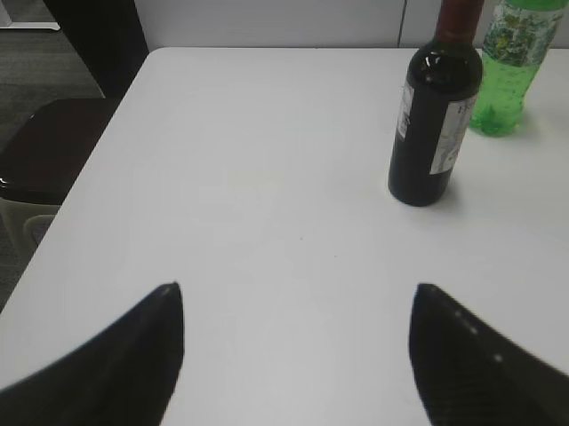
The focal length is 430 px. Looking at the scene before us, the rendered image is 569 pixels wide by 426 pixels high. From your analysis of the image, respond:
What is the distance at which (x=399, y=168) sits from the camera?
1.351ft

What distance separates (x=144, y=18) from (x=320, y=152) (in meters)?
0.36

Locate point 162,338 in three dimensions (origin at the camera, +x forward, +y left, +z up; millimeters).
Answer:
(102, 29, -32)

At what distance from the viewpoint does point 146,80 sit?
0.61 m

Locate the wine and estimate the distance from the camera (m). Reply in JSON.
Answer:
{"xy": [434, 115], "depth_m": 0.352}

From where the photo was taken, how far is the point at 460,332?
9.1 cm

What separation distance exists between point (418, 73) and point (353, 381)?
0.790 ft

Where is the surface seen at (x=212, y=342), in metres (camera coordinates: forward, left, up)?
(0.345, 0.059, -0.113)

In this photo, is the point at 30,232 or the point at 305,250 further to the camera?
the point at 30,232

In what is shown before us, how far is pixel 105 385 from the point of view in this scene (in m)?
0.07

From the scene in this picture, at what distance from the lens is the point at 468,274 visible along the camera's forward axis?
1.238 feet

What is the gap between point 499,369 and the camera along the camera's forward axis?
0.08m

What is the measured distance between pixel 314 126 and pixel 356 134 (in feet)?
0.17

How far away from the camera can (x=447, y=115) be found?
0.35 metres

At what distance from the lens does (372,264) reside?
0.39 metres

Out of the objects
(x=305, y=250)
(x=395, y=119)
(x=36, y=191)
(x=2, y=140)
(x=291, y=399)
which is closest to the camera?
(x=291, y=399)

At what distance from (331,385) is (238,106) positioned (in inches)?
14.22

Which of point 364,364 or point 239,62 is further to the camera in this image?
point 239,62
